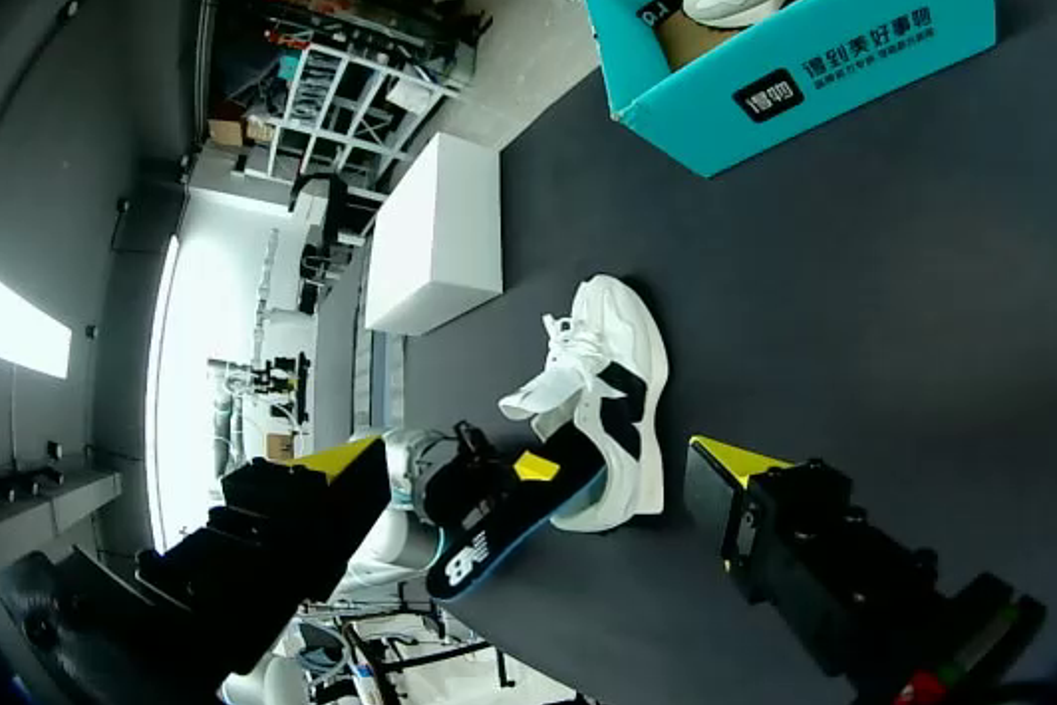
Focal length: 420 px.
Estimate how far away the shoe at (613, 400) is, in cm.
45.3
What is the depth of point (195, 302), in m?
3.308
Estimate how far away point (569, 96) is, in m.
0.669
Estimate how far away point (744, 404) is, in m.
0.360
